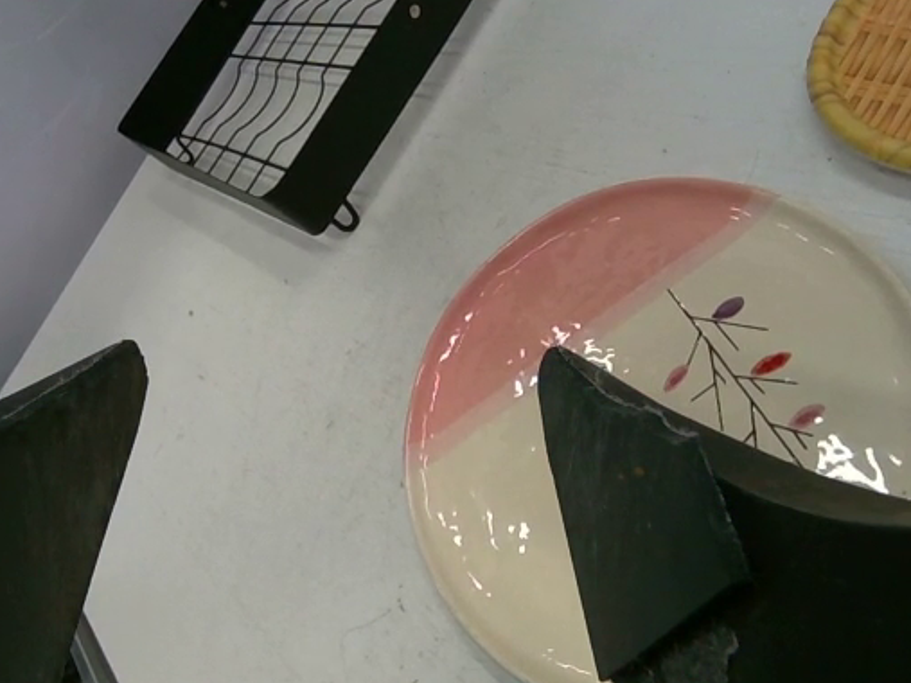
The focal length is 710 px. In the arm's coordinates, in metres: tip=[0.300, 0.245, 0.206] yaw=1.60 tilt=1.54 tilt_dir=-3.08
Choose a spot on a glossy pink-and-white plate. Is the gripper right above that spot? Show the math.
Glossy pink-and-white plate: pixel (734, 306)
Where the gripper would land: (657, 560)
Gap right in the picture ≈ 0.058 m
Gap up in the picture ≈ 0.079 m
Picture right, in the arm's axes = (cos(yaw), sin(yaw)) = (cos(1.60), sin(1.60)) = (-0.029, 1.000)
Picture up, in the arm's axes = (-sin(yaw), cos(yaw)) = (-1.000, -0.029)
Move = gap right · picture right + gap up · picture up = 0.058 · (-0.029, 1.000) + 0.079 · (-1.000, -0.029) = (-0.081, 0.056) m
Goal = tip + move = (0.300, 0.245) + (-0.081, 0.056) = (0.219, 0.301) m
Distance to move = √((-0.081)² + 0.056²) = 0.098 m
Lined up (within 0.02 m)? 0.098 ≥ 0.02, so no
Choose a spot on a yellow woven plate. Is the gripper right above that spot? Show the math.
Yellow woven plate: pixel (877, 51)
Where the gripper would land: (657, 560)
Gap right in the picture ≈ 0.141 m
Gap up in the picture ≈ 0.170 m
Picture right, in the arm's axes = (cos(yaw), sin(yaw)) = (cos(1.60), sin(1.60)) = (-0.029, 1.000)
Picture up, in the arm's axes = (-sin(yaw), cos(yaw)) = (-1.000, -0.029)
Move = gap right · picture right + gap up · picture up = 0.141 · (-0.029, 1.000) + 0.170 · (-1.000, -0.029) = (-0.174, 0.136) m
Goal = tip + move = (0.300, 0.245) + (-0.174, 0.136) = (0.126, 0.381) m
Distance to move = √((-0.174)² + 0.136²) = 0.221 m
Lined up (within 0.02 m)? 0.221 ≥ 0.02, so no
